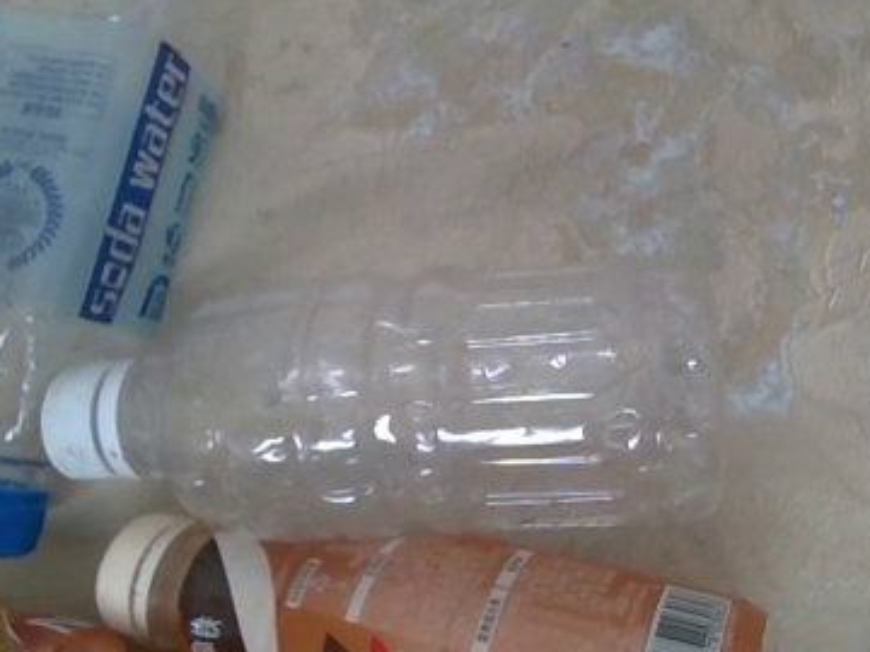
Input: Which way would a fan aimed from the white-capped bottle at (441, 399) at the white cap at (80, 411) push the air, right or left as seen by the camera?
Output: left
Input: Which direction, left or right as seen in the image, should the white cap at (80, 411) be nudged to get it farther from the white-capped bottle at (441, 399)?
Output: left
